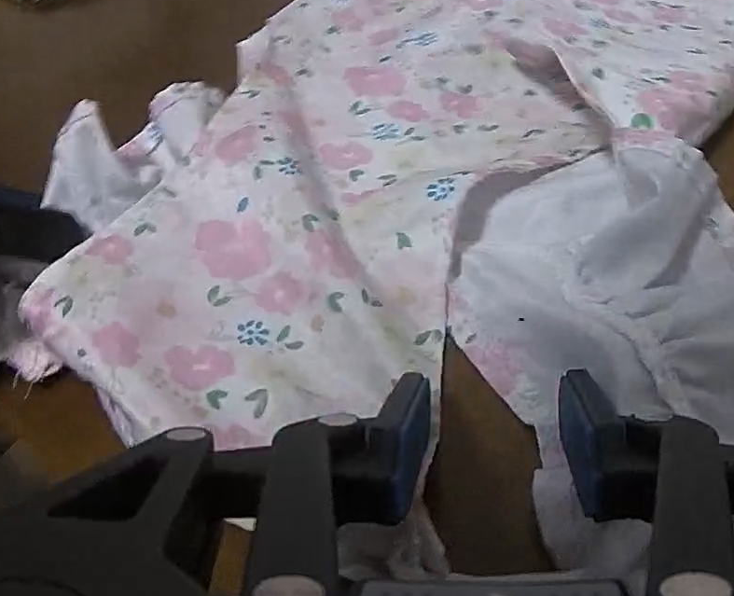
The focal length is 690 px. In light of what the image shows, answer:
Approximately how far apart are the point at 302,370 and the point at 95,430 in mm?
82

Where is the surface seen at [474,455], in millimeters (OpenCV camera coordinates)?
(28, 42, 182)

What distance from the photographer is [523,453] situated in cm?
17.8

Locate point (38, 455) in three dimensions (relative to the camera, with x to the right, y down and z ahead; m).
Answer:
(-0.111, 0.054, 0.212)

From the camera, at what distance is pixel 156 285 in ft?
0.710

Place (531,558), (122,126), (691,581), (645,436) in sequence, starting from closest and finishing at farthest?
(691,581) → (645,436) → (531,558) → (122,126)

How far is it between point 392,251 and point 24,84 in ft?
1.251

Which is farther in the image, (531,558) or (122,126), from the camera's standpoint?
(122,126)

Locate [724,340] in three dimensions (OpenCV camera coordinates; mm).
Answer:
(85, 12, 152)

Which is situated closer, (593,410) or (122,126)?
(593,410)

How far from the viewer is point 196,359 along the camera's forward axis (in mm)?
200

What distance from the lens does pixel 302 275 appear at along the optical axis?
0.214m

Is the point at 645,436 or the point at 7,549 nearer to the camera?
the point at 7,549

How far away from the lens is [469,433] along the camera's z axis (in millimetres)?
186

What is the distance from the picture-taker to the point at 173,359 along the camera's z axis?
20.1 cm

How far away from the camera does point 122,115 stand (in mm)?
381

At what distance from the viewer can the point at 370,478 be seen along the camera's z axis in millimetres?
96

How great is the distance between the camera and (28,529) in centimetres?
6.8

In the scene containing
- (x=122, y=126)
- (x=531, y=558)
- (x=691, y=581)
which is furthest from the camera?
(x=122, y=126)

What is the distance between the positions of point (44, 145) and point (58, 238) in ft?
0.569

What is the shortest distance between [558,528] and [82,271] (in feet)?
0.533

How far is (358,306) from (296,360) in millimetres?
26
